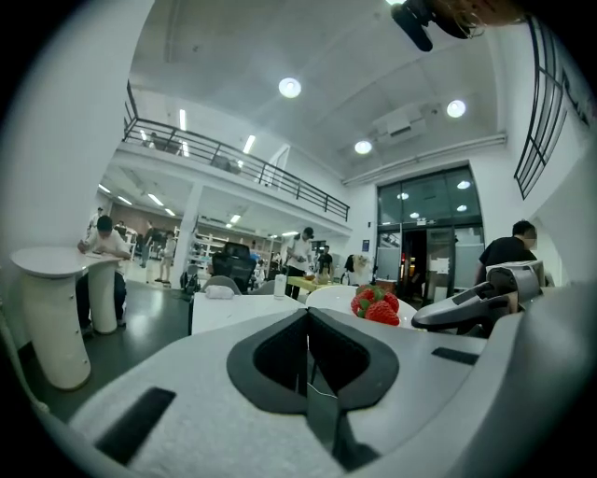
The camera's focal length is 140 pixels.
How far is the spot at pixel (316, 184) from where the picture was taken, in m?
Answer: 5.13
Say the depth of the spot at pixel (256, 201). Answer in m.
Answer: 3.46
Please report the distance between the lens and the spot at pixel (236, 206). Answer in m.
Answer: 3.92
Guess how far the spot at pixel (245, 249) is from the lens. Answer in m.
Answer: 1.61
